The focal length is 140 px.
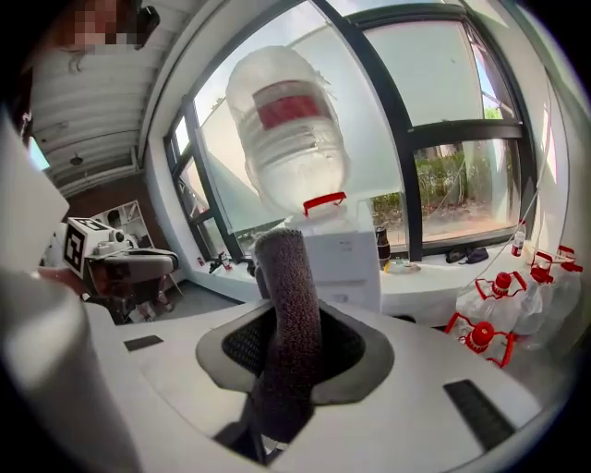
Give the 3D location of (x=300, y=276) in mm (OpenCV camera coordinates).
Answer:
(3, 25, 79)

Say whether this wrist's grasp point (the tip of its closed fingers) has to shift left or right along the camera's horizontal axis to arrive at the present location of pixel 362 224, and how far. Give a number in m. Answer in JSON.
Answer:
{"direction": "right", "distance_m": 0.128}

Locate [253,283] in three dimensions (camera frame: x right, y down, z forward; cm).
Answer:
(-36.0, 41.7, 112.5)

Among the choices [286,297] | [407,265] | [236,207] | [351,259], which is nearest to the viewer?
[286,297]

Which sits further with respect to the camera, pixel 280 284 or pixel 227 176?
pixel 227 176

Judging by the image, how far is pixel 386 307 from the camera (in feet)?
1.991

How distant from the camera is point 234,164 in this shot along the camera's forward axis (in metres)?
1.171

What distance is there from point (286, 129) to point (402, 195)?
0.742m

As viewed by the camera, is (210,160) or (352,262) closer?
(352,262)

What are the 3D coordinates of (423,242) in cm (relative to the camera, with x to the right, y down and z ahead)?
(78.8, 5.2, 68.8)

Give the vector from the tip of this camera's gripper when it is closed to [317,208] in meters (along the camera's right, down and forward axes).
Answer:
(0.055, -0.112, 0.206)

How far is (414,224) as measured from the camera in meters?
0.620

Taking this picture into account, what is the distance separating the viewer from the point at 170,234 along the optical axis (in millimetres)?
1920

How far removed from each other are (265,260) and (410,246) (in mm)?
891

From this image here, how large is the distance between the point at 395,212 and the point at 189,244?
2.622 metres

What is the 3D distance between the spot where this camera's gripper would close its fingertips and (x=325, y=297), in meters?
0.252

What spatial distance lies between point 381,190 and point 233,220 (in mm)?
1431

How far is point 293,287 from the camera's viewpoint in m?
0.076

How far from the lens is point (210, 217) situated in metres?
1.639

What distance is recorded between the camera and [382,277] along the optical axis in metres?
0.685

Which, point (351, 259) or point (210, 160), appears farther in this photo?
point (210, 160)

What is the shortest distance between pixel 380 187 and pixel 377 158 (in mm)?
168

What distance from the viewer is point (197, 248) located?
203.0cm

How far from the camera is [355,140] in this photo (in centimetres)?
67.3

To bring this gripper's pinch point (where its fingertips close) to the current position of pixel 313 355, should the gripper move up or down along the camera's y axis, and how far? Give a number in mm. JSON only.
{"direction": "down", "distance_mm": 23}

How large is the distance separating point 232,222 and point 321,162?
1468mm

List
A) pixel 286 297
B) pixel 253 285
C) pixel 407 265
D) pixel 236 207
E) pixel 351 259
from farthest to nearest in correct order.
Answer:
pixel 236 207, pixel 253 285, pixel 407 265, pixel 351 259, pixel 286 297
